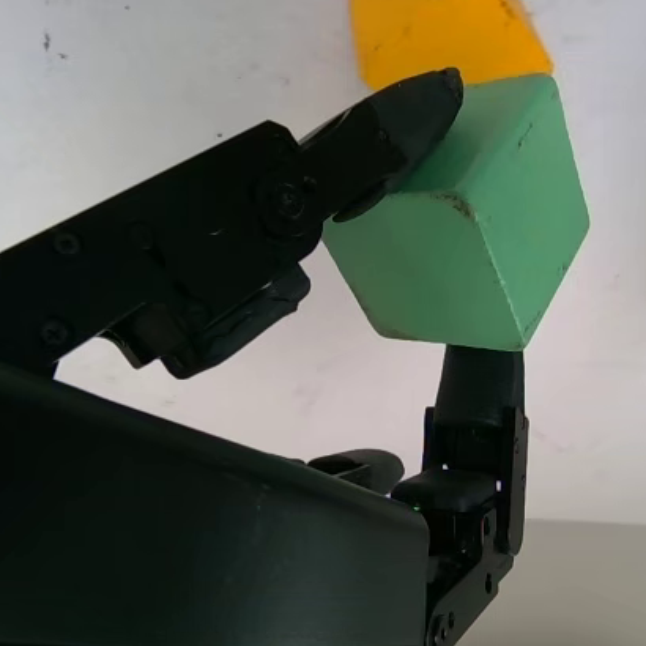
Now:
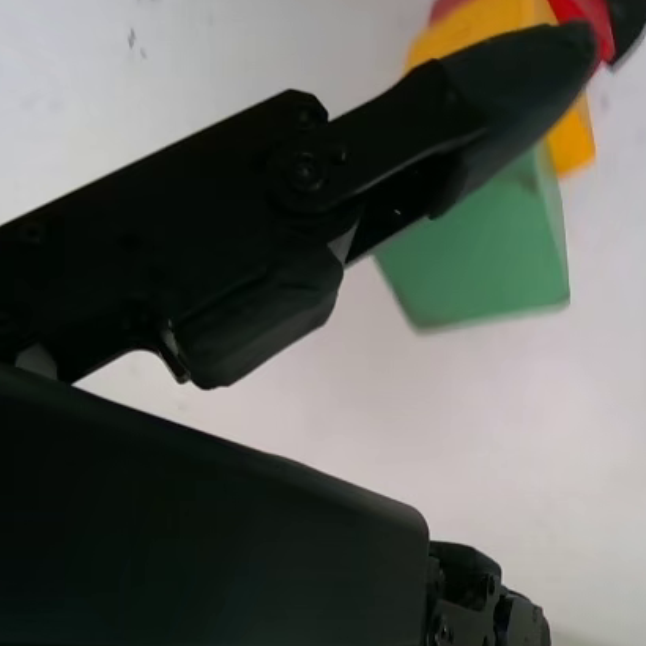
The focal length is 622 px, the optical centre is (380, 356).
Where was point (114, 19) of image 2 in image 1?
[23, 26]
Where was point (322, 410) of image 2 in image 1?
[307, 374]
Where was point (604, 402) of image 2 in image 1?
[571, 304]
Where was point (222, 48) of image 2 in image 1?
[144, 35]
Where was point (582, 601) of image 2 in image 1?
[579, 492]
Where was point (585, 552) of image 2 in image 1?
[575, 446]
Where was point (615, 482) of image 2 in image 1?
[592, 376]
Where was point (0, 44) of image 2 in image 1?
out of view
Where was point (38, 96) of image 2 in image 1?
out of view
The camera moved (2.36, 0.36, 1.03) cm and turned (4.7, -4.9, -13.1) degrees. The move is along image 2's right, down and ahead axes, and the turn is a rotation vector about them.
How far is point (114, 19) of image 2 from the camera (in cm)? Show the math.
Match in image 1: (23, 26)
Lens distortion: small
Without the rotation = (23, 26) rotated by (-4.7, 4.9, 13.1) degrees = (174, 40)
Shift in x = 174 − 114 = 60 px
Pixels from centre = 174 − 380 = -206 px
Depth = (focal length × move right − pixels from centre × move ahead) ÷ shift = (622 × 2.36 − (-206) × 1.03) ÷ 60 = (1467.92 − (-212.18)) ÷ 60 = 1680.1 ÷ 60 = 28.0 cm
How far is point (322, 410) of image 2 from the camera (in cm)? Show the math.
Match in image 1: (307, 374)
Lens distortion: small
Without the rotation = (307, 374) rotated by (-4.7, 4.9, 13.1) degrees = (352, 414)
Shift in x = 352 − 322 = 30 px
Pixels from centre = 352 − 380 = -28 px
Depth = (focal length × move right − pixels from centre × move ahead) ÷ shift = (622 × 2.36 − (-28) × 1.03) ÷ 30 = (1467.92 − (-28.84)) ÷ 30 = 1496.76 ÷ 30 = 49.9 cm
